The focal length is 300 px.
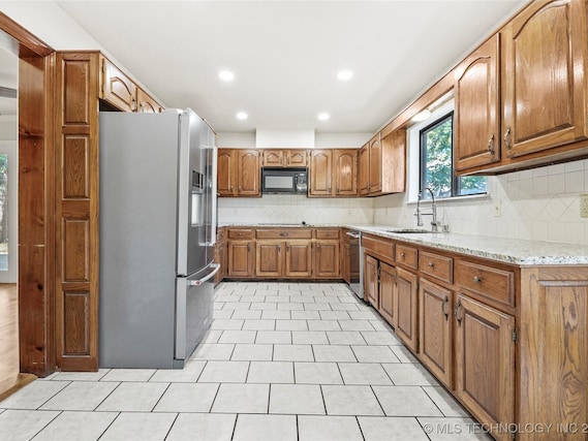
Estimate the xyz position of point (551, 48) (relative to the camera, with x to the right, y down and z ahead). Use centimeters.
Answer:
(118, -80, 145)

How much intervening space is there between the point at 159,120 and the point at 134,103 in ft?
2.03

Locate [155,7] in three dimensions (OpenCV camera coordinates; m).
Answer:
(-1.01, -1.55, 2.16)

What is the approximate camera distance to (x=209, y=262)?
2.61 m

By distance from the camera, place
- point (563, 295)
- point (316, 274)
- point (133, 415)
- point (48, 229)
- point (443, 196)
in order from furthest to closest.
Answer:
point (316, 274), point (443, 196), point (48, 229), point (133, 415), point (563, 295)

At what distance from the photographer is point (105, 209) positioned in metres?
2.06

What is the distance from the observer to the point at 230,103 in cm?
403

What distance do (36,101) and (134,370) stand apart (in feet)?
6.26

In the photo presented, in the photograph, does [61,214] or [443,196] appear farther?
[443,196]

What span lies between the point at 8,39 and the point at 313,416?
2.78 m

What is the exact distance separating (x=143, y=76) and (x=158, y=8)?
127 centimetres

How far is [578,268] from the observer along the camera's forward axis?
1263mm

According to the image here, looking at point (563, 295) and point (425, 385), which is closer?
point (563, 295)

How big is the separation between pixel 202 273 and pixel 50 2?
2.20m

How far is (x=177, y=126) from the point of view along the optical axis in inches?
82.2

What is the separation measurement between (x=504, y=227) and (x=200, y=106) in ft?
12.4

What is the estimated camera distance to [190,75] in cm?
325

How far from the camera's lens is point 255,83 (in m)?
3.42

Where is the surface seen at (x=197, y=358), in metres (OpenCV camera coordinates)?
(-0.72, 1.03, 2.22)

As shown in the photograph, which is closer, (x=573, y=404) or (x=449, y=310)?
(x=573, y=404)

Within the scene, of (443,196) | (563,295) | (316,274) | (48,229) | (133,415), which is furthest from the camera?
(316,274)

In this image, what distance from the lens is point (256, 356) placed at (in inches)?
89.9

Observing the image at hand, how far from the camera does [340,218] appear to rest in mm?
5535
